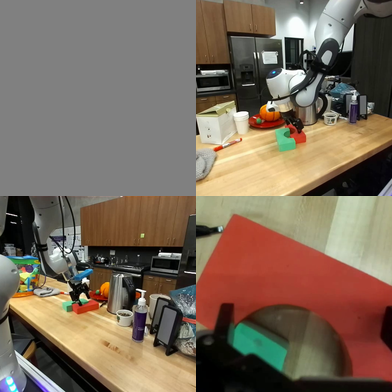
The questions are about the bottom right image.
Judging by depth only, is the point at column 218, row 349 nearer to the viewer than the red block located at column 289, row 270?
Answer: Yep.
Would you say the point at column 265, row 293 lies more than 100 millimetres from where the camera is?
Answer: Yep.
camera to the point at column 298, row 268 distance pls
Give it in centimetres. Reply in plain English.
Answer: Measured from the camera, the point at column 298, row 268 is 17.5 centimetres away.
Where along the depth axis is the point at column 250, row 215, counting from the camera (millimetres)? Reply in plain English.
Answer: The distance from the camera to the point at column 250, row 215 is 213 millimetres.
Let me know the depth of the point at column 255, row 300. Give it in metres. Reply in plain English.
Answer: The point at column 255, row 300 is at a depth of 0.174 metres.
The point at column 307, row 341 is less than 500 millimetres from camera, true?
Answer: Yep.
